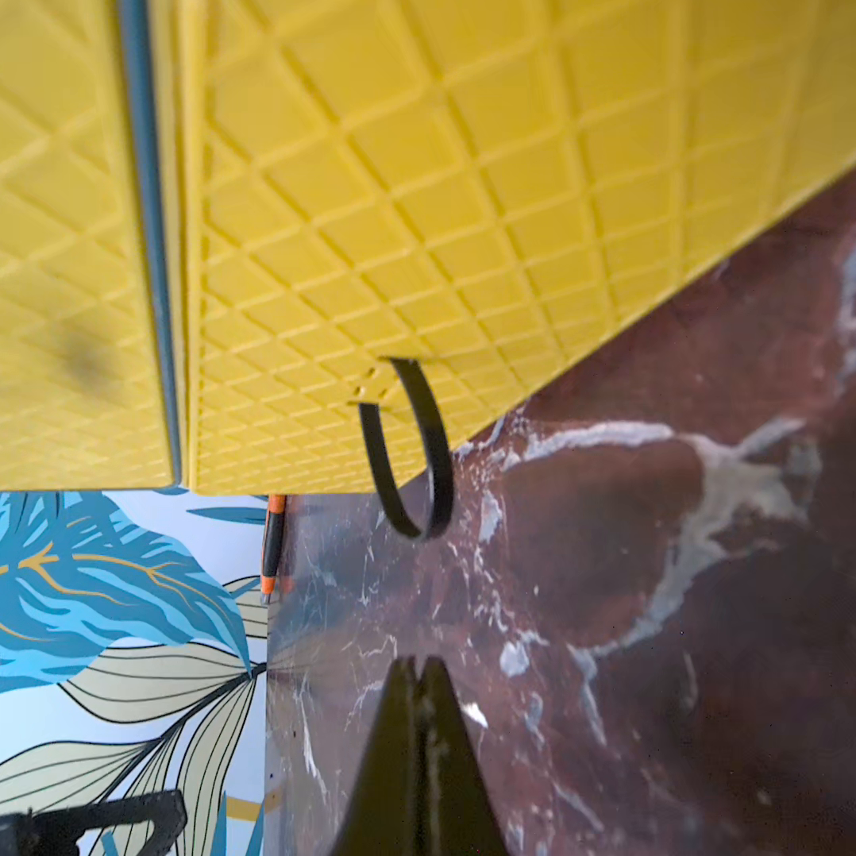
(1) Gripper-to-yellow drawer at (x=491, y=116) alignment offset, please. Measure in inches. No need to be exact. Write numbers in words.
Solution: zero inches right / three inches up
